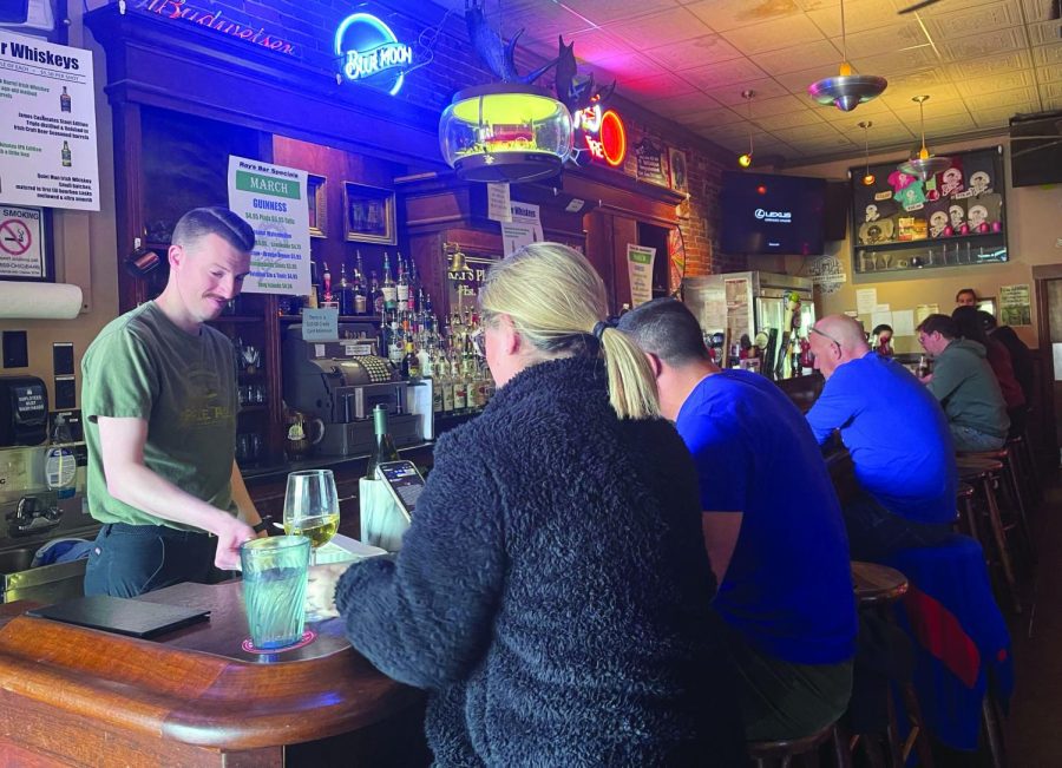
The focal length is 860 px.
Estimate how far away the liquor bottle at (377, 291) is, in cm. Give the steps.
Opposite edges: (375, 272), (378, 316)
Actual size ≈ 25.4 cm
Size in pixels = √((378 - 375)² + (316 - 272)²) = 44 px
Depth = focal length × actual size / size in pixels = 860 × 25.4 / 44 = 496.5 cm
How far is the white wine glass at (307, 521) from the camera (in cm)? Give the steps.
Opposite edges: (312, 470), (312, 564)
Actual size ≈ 15.9 cm
Size in pixels = 564 - 470 = 94 px
Depth = focal length × actual size / size in pixels = 860 × 15.9 / 94 = 145.5 cm
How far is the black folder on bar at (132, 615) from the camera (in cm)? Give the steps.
Opposite edges: (32, 613), (210, 613)
Actual size ≈ 27.1 cm
Size in pixels = 210 - 32 = 178 px
Depth = focal length × actual size / size in pixels = 860 × 27.1 / 178 = 130.9 cm
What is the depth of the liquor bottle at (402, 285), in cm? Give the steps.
Opposite edges: (400, 253), (400, 311)
Actual size ≈ 33.1 cm
Size in pixels = 311 - 253 = 58 px
Depth = focal length × actual size / size in pixels = 860 × 33.1 / 58 = 490.8 cm
